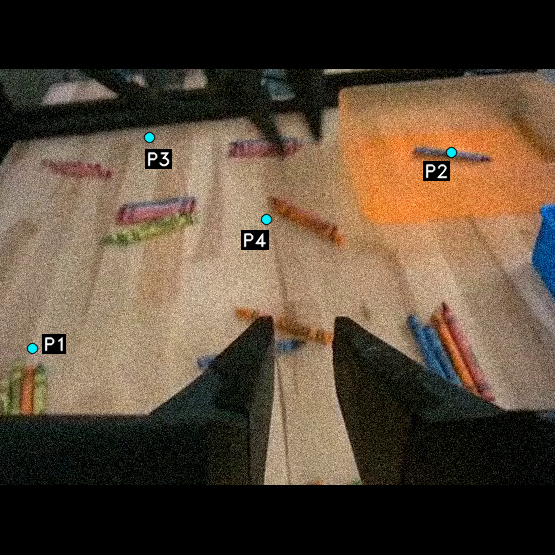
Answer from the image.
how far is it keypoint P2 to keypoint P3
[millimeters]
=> around 413 millimetres
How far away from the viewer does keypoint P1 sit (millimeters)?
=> around 334 millimetres
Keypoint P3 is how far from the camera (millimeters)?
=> around 546 millimetres
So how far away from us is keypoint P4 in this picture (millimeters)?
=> around 421 millimetres
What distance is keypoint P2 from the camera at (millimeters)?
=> around 462 millimetres
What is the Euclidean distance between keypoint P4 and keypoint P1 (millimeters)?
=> around 258 millimetres
